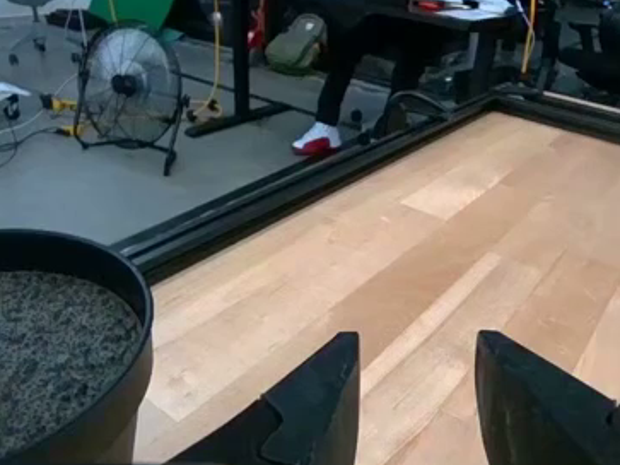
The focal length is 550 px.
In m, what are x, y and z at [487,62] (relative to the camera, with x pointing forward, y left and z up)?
(2.241, -0.731, 0.695)

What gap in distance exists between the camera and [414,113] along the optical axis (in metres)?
0.670

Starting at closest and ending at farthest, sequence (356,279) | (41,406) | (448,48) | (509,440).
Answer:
(509,440) < (41,406) < (356,279) < (448,48)

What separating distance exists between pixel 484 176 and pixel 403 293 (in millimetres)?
234

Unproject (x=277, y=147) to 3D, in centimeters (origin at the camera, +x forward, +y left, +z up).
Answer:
(305.5, 16.7, 45.5)

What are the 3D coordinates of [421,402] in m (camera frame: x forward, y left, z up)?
(0.287, -0.059, -0.091)

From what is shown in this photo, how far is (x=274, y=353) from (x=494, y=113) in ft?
1.838

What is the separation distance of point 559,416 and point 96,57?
2.959 m

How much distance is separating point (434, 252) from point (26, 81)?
3757 millimetres

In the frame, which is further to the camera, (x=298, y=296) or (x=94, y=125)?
(x=94, y=125)

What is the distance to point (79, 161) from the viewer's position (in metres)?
2.748

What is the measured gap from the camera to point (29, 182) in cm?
253.2

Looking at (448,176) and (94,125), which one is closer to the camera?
(448,176)

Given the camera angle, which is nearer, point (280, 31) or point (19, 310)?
point (19, 310)

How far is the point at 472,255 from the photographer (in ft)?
1.372

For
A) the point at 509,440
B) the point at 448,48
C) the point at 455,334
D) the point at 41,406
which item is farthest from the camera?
the point at 448,48

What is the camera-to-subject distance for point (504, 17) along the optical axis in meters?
2.079

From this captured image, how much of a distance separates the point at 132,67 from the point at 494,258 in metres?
2.583

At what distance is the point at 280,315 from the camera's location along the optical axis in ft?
1.141

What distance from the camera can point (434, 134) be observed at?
64.7 centimetres

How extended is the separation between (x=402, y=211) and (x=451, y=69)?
2.406m

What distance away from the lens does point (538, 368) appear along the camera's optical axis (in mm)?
83

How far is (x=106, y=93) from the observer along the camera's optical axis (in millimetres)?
2779
